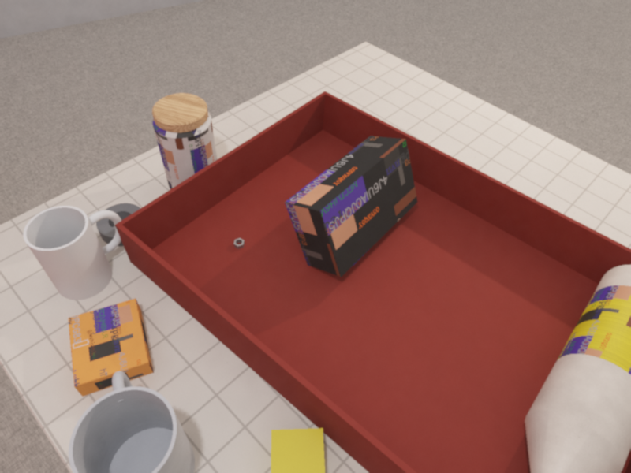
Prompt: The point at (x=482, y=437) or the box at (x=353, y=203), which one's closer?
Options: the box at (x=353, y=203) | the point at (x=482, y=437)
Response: the point at (x=482, y=437)

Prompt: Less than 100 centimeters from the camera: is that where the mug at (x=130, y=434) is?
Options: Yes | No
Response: Yes

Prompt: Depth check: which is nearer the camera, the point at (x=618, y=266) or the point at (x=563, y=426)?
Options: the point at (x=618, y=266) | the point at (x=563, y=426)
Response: the point at (x=563, y=426)

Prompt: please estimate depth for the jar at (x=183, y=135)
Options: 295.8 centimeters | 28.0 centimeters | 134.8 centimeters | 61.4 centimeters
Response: 61.4 centimeters

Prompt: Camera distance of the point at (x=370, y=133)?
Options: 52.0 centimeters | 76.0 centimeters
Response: 76.0 centimeters

